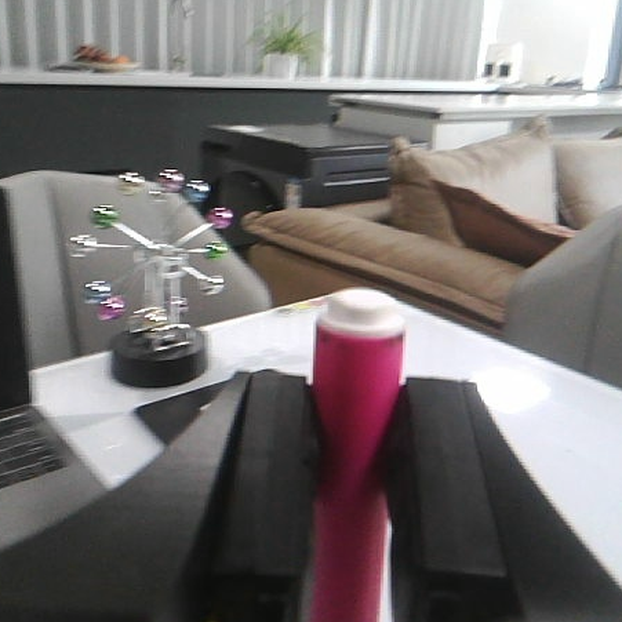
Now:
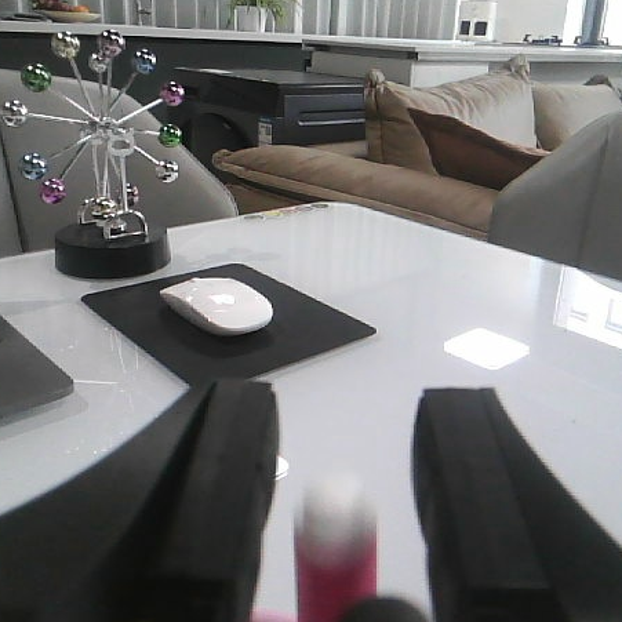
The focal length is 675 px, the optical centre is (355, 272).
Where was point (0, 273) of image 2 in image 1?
[61, 382]
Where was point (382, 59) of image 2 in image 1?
[407, 118]
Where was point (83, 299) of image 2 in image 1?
[135, 412]
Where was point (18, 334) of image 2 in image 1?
[81, 453]
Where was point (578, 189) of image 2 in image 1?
[590, 281]
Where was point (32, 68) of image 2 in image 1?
[98, 210]
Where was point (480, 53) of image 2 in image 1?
[502, 110]
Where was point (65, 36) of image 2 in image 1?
[126, 177]
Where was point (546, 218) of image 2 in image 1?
[560, 308]
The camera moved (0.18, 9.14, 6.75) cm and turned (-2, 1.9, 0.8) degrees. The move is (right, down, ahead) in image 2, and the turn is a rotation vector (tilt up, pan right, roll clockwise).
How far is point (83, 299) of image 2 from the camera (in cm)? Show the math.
Match in image 1: (135, 412)
Lens distortion: small
With the camera's turn undone = (135, 412) rotated by (2, -1.9, -0.8) degrees = (113, 392)
Shift in y = 392 - 299 = 93 px
Pixels from centre = 392 - 272 = 120 px
Depth = (focal length × move down - pixels from centre × move ahead) / shift = (675 × 9.14 - 120 × 6.75) / 93 = (6169.5 - 810) / 93 = 5359.5 / 93 = 57.6 cm
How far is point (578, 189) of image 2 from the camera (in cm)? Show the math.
Match in image 1: (590, 281)
Lens distortion: small
With the camera's turn undone = (590, 281) rotated by (2, -1.9, -0.8) degrees = (565, 254)
Shift in y = 254 - 189 = 65 px
Pixels from centre = 254 - 272 = -18 px
Depth = (focal length × move down - pixels from centre × move ahead) / shift = (675 × 9.14 - (-18) × 6.75) / 65 = (6169.5 - (-121.5)) / 65 = 6291 / 65 = 96.8 cm
